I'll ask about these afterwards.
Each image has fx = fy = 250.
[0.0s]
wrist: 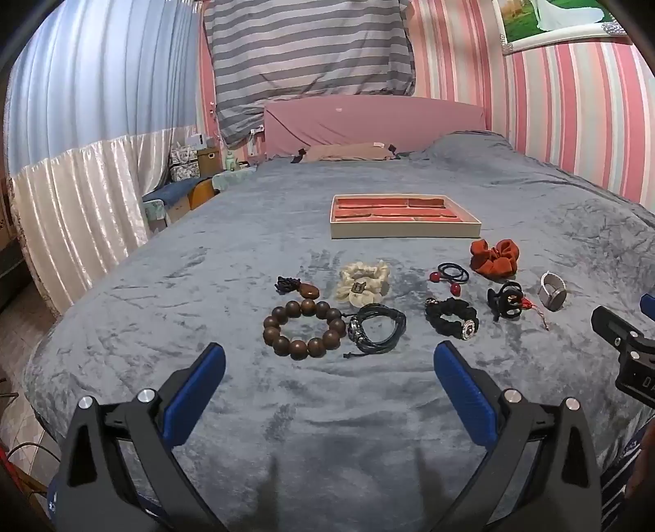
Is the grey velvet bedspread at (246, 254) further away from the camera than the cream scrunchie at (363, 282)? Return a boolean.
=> True
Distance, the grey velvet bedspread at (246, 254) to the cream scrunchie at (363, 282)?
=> 24.8 cm
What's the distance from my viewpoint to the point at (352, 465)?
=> 14.8 cm
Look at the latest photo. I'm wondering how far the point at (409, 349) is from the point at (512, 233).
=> 48.0 cm
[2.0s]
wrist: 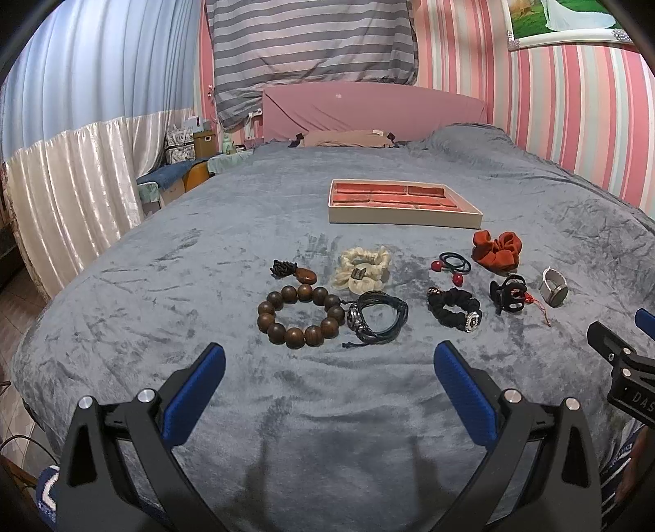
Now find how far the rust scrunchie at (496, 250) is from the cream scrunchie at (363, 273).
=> 24.3 cm
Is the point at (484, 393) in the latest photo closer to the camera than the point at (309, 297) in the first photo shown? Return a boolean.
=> True
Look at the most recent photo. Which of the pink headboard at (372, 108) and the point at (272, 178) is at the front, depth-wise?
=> The point at (272, 178)
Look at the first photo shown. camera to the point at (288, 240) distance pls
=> 51.9 cm
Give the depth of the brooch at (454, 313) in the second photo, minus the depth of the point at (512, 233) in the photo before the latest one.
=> -25.0 cm
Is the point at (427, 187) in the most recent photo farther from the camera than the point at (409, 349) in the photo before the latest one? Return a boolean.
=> True
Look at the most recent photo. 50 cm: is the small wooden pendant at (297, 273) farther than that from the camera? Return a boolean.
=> False
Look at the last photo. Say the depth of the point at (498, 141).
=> 134.6 cm
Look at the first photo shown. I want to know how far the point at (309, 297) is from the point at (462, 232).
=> 36.1 cm
